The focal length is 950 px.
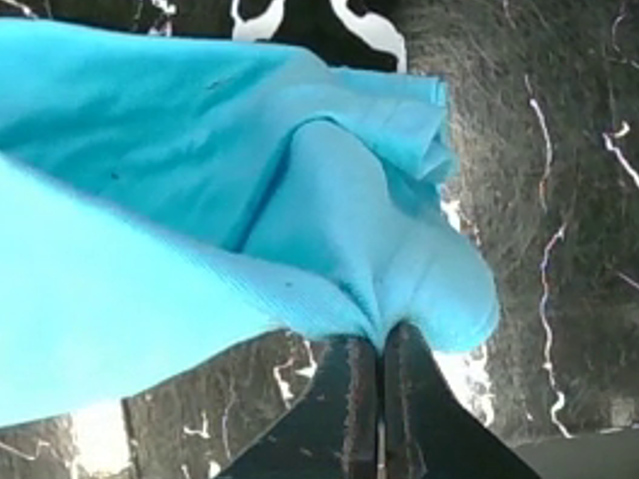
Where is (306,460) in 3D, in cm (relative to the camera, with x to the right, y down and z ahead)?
(-0.1, 2.1, 9.2)

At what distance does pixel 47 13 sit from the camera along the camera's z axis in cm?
36.4

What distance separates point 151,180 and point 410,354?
0.236 meters

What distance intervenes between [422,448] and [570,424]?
1.015 feet

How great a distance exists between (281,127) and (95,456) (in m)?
0.164

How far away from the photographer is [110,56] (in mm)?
350

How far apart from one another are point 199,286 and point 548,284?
0.142m

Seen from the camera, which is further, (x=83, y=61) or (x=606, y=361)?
(x=606, y=361)

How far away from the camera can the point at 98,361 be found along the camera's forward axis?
1.064 ft

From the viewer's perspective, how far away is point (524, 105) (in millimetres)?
361

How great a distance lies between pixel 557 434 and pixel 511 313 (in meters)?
0.055

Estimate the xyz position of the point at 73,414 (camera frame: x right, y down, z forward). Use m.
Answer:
(-0.098, 0.071, 0.391)

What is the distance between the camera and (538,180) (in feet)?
1.200

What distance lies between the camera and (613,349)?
14.79 inches

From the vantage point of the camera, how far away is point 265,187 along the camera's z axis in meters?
0.322

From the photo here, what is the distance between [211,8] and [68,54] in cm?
5.5

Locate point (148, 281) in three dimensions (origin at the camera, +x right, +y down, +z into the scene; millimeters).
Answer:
(-55, 14, 315)

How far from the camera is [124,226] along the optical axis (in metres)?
0.311

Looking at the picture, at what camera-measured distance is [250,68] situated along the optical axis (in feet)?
1.136
